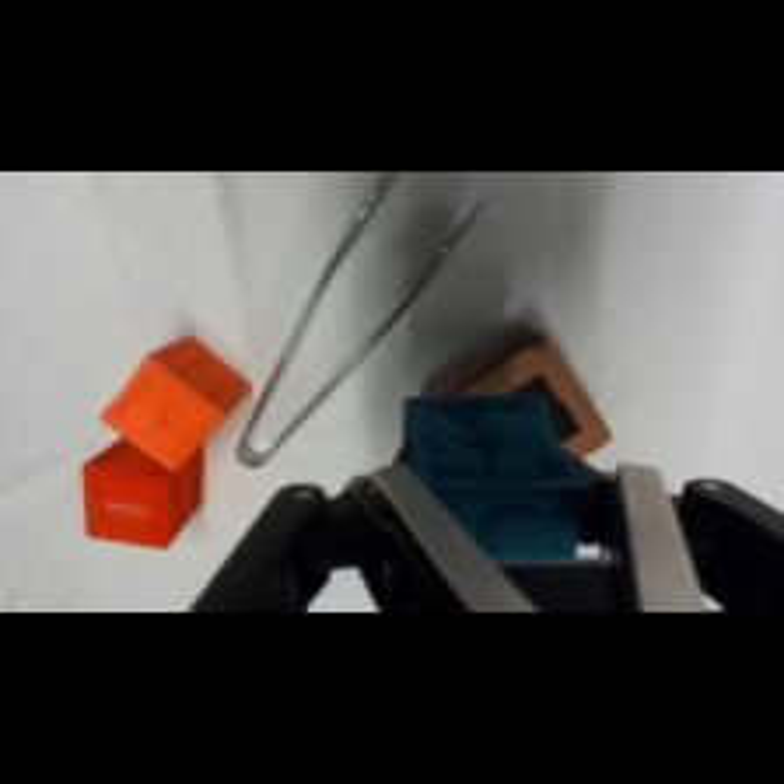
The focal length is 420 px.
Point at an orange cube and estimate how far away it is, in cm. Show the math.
Position in the image: (180, 393)
Opposite edges: (139, 445), (213, 356)
Span in pixels = √((213 - 139)² + (445 - 356)²) = 116 px
True span ≈ 7.1 cm
Distance = focal length · true span / span in pixels = 420 · 7.1 / 116 = 25.7 cm
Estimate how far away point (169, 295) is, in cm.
27.8
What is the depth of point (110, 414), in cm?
25.5
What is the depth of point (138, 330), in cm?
28.6
